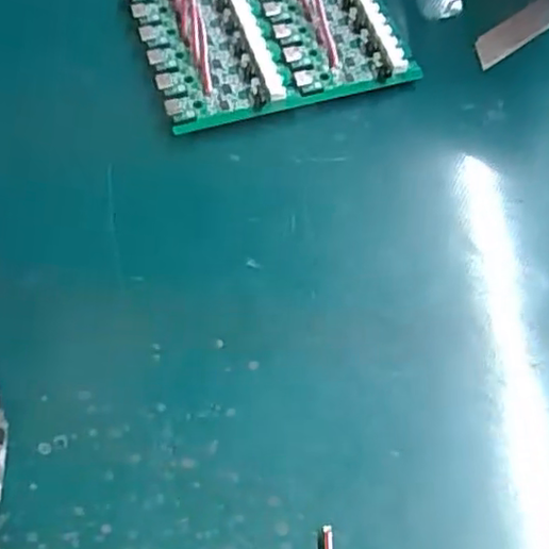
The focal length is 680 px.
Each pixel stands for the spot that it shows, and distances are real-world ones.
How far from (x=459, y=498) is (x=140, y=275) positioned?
0.159 meters

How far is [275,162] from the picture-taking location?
31.9 centimetres

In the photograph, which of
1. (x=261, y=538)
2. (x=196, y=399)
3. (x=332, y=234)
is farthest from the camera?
(x=332, y=234)

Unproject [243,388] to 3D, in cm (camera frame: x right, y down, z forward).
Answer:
(-1.2, 4.6, 27.1)

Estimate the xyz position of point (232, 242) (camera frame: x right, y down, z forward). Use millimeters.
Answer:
(-18, -14, 300)

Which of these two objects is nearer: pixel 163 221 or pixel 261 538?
pixel 261 538

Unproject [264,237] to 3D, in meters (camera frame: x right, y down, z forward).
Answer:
(-0.004, -0.016, 0.300)

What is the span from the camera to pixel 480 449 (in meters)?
0.259

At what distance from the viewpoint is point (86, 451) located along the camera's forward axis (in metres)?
0.260

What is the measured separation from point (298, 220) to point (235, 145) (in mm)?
53

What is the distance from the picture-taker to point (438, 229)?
0.303 m

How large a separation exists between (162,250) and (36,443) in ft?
0.308

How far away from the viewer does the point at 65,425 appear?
0.265 meters

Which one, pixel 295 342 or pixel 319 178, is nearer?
pixel 295 342

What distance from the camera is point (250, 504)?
0.822 feet

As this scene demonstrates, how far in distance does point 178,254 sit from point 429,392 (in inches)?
4.80

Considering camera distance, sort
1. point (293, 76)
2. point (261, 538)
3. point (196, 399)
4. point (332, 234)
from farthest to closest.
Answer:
1. point (293, 76)
2. point (332, 234)
3. point (196, 399)
4. point (261, 538)

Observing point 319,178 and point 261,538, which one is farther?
point 319,178

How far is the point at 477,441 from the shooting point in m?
0.261

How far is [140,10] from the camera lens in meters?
0.356

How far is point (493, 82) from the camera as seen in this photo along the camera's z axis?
1.132 feet

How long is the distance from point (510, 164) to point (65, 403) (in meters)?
0.227

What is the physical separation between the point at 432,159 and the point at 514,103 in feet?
0.198
